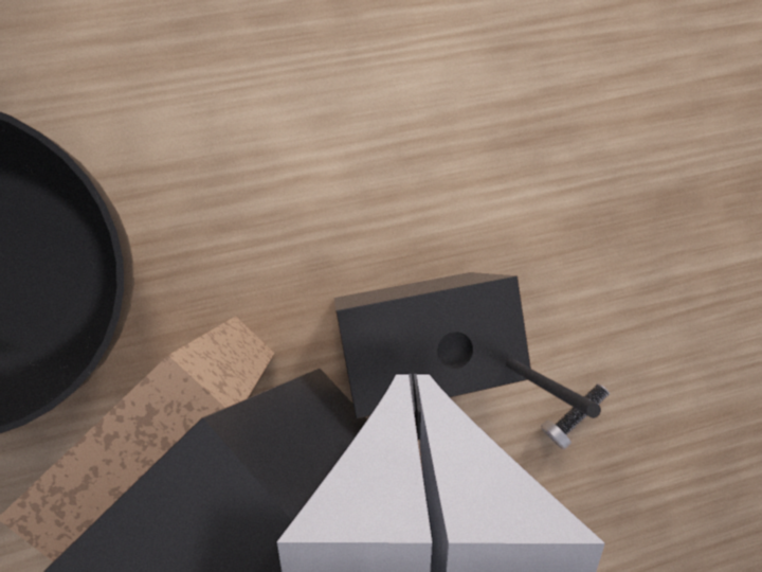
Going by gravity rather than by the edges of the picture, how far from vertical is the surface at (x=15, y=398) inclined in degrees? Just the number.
32
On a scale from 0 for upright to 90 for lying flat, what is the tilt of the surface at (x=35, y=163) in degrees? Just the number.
43
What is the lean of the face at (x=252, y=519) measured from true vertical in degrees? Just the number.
75
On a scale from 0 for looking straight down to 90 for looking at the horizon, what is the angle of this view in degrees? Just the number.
8
